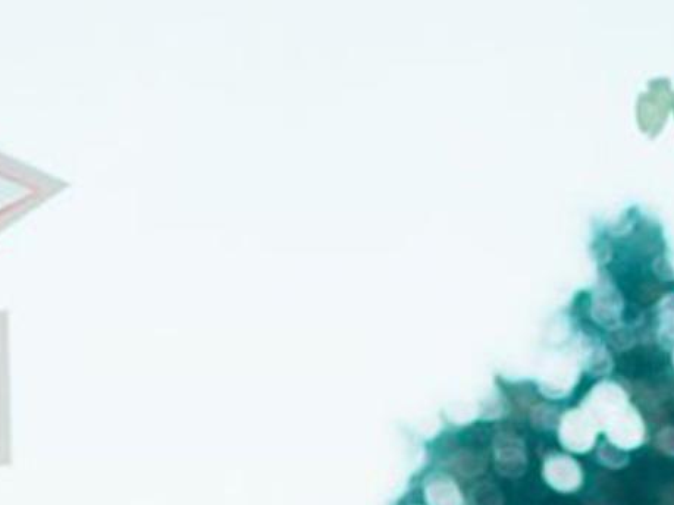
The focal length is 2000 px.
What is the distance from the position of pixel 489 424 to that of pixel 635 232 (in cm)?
560

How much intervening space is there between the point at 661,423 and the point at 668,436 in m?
0.38

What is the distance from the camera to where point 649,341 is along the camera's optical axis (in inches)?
1785

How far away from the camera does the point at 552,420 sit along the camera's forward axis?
46.3 metres

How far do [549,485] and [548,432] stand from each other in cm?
133

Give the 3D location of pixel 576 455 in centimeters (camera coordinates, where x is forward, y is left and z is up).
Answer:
(4553, -539, -458)

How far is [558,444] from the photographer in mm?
45915

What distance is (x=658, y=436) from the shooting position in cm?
4455

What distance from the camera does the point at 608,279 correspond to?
46515 mm

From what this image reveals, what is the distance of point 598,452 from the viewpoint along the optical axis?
45.3 metres

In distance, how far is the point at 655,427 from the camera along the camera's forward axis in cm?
4464

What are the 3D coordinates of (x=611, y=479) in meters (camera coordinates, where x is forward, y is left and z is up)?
(44.62, -6.06, -5.01)

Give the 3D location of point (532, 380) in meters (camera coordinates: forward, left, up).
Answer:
(47.15, -4.56, -3.00)

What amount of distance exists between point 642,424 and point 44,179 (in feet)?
134

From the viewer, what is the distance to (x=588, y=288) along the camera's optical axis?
4672cm

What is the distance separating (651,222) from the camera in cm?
4656
